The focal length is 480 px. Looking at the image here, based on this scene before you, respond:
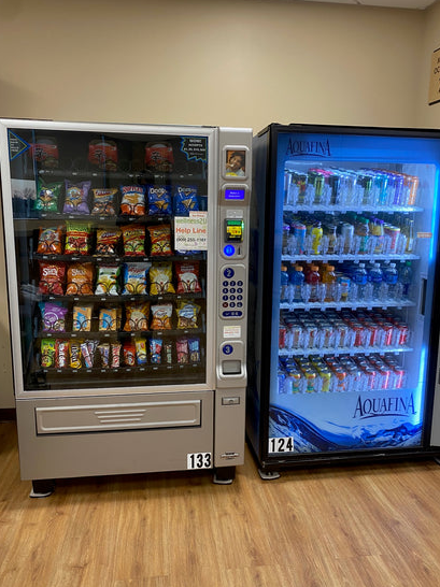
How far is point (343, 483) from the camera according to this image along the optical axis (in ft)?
9.16

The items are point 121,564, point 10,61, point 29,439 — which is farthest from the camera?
point 10,61

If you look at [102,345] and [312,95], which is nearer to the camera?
[102,345]

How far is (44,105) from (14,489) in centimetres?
237

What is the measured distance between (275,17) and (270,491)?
302 centimetres

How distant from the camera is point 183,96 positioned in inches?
127

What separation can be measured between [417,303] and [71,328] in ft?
6.72

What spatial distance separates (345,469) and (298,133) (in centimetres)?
202

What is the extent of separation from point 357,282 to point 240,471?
4.47ft

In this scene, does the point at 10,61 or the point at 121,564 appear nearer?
the point at 121,564

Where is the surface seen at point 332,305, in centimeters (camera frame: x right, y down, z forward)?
(66, 7, 279)

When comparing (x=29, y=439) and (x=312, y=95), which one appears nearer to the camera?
(x=29, y=439)

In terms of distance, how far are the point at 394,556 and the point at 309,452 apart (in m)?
0.77

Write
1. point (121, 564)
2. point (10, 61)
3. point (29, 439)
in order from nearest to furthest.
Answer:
point (121, 564) < point (29, 439) < point (10, 61)

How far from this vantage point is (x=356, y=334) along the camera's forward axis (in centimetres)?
295

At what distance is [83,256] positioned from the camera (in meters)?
2.51

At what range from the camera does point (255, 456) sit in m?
2.98

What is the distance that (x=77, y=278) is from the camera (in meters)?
2.60

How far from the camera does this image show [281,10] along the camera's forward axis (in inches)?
126

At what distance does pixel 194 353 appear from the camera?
8.97 feet

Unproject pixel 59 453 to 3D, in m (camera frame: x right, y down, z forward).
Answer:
(-0.86, 0.86, 2.56)

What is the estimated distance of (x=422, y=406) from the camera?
2.95 m

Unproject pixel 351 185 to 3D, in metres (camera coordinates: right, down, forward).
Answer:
(0.76, -0.63, 2.77)
